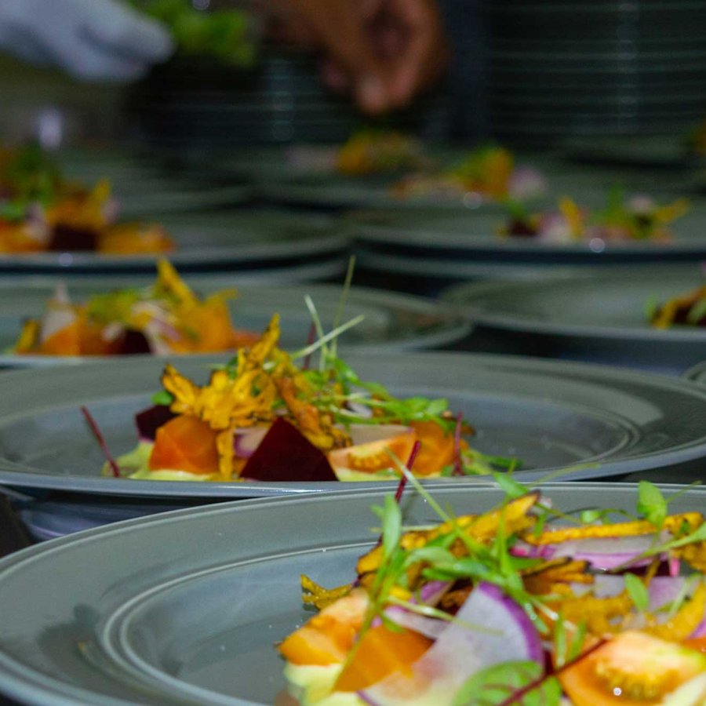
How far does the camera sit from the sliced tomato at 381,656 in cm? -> 61.1 cm
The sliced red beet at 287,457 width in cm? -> 2.7 cm
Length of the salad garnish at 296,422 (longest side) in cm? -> 14.3 cm
